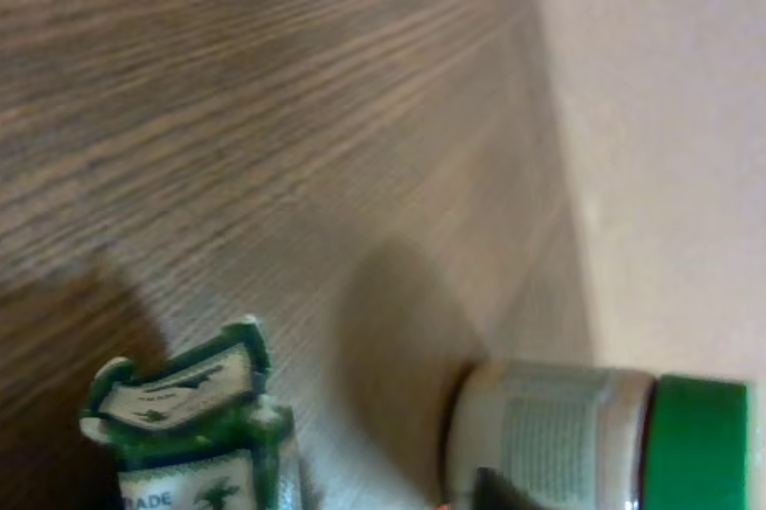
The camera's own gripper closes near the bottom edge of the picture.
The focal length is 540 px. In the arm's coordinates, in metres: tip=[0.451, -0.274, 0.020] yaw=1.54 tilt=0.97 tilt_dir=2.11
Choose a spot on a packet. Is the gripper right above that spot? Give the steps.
Packet: pixel (189, 421)
Spot straight below the gripper: (213, 463)
Gap right in the image: about -0.032 m
Gap up in the image: about 0.018 m
Image right, in the arm's axes = (cos(yaw), sin(yaw)) = (cos(1.54), sin(1.54)) = (0.031, 1.000)
Image up, in the arm's axes = (-sin(yaw), cos(yaw)) = (-1.000, 0.031)
Move = gap right * image right + gap up * image up = -0.032 * (0.031, 1.000) + 0.018 * (-1.000, 0.031) = (-0.019, -0.031) m
Goal = tip + move = (0.451, -0.274) + (-0.019, -0.031) = (0.432, -0.305) m
Length of the move = sqrt((-0.019)^2 + (-0.031)^2) = 0.036 m
Lined up (within 0.02 m)? 0.036 >= 0.02, so no
